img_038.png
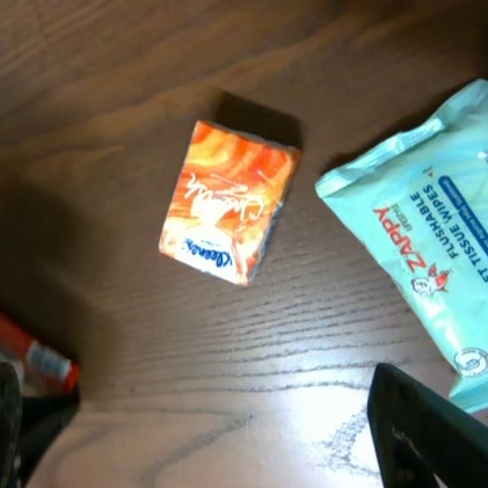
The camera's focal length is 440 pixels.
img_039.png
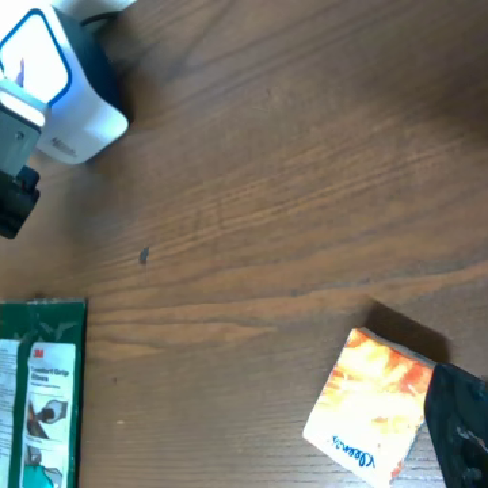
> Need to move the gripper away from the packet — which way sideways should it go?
right
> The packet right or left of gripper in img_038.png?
right
